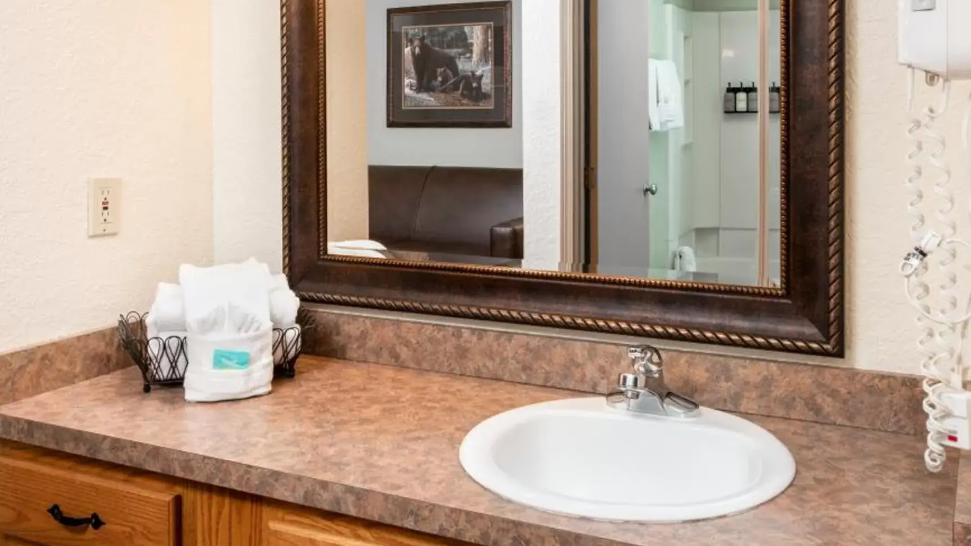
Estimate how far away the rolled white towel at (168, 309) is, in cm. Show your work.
Edge pixels: (166, 282), (166, 336)
Physical size ≈ 9.9 cm
Apparent size = 336 - 282 = 54 px
Focal length ≈ 1000 px
Depth = focal length × physical size / apparent size = 1000 × 9.9 / 54 = 183.3 cm
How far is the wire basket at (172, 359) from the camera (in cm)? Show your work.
Edge pixels: (117, 325), (314, 327)
Physical size ≈ 36.2 cm
Apparent size = √((314 - 117)² + (327 - 325)²) = 197 px
Depth = focal length × physical size / apparent size = 1000 × 36.2 / 197 = 183.8 cm
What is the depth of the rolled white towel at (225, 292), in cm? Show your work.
Edge pixels: (179, 286), (270, 286)
Physical size ≈ 16.3 cm
Apparent size = 270 - 179 = 91 px
Depth = focal length × physical size / apparent size = 1000 × 16.3 / 91 = 179.1 cm
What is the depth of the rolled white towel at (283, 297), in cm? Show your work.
Edge pixels: (284, 274), (284, 329)
Physical size ≈ 10.6 cm
Apparent size = 329 - 274 = 55 px
Depth = focal length × physical size / apparent size = 1000 × 10.6 / 55 = 192.7 cm
